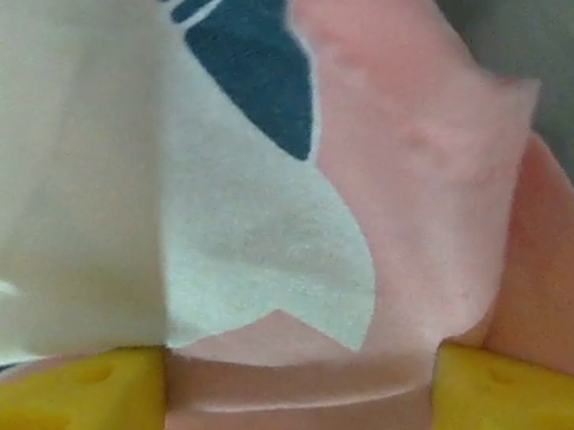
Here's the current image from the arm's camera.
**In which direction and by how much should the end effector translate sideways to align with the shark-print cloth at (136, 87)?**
Close to 2.1 cm left.

